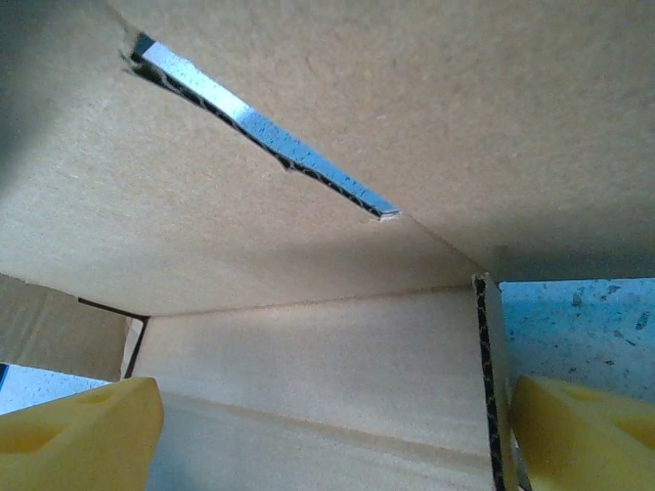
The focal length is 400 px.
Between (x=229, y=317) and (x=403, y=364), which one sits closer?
(x=403, y=364)

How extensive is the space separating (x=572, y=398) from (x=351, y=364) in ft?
0.323

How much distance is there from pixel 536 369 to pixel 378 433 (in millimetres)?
62

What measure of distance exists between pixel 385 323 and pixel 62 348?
227mm

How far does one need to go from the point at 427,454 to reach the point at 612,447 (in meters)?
0.082

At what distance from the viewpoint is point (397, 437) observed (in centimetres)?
14.2

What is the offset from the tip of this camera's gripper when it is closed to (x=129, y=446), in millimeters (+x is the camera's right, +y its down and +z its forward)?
(-42, 5, -13)

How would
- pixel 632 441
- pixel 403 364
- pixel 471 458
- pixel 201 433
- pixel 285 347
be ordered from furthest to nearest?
pixel 201 433 → pixel 285 347 → pixel 403 364 → pixel 471 458 → pixel 632 441

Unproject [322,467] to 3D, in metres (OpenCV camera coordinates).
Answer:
(-0.002, 0.088, 0.160)

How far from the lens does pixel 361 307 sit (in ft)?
0.558

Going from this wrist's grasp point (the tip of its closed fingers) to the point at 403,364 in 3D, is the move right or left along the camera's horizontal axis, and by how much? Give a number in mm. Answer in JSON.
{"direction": "right", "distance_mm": 27}

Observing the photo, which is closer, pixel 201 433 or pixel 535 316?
pixel 535 316

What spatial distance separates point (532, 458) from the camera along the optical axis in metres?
0.084

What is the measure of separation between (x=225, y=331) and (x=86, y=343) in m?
0.115

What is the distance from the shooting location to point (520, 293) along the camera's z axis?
129 millimetres

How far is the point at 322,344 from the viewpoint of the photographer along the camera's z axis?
0.180 m

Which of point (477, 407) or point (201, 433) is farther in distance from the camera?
point (201, 433)

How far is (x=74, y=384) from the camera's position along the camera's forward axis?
378 millimetres

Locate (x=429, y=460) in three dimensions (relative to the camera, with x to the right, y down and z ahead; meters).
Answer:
(0.033, 0.070, 0.132)

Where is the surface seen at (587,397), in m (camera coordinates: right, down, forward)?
(0.050, 0.029, 0.077)

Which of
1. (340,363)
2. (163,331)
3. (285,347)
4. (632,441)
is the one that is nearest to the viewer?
(632,441)

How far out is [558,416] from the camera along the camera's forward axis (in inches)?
2.95

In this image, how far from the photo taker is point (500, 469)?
8.5 cm

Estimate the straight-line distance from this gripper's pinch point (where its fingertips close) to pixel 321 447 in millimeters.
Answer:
84

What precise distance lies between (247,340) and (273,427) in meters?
0.051

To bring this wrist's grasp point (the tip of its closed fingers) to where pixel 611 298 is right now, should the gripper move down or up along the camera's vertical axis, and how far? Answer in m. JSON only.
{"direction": "up", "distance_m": 0.021}

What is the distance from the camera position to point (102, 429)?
0.071 metres
